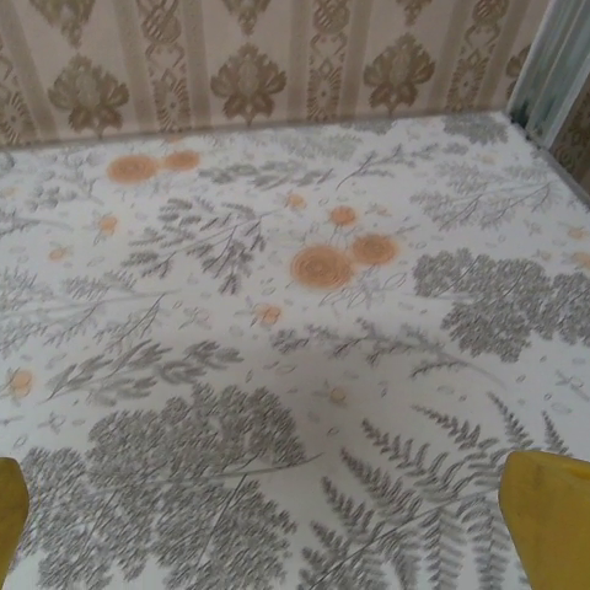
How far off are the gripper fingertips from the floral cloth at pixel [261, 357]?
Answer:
18.2 centimetres
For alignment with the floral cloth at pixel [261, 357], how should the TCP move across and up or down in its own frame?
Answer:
0.2 centimetres right / 7.7 centimetres down
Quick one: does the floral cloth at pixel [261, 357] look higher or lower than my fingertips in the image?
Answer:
higher
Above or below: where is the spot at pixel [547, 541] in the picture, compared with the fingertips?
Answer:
below
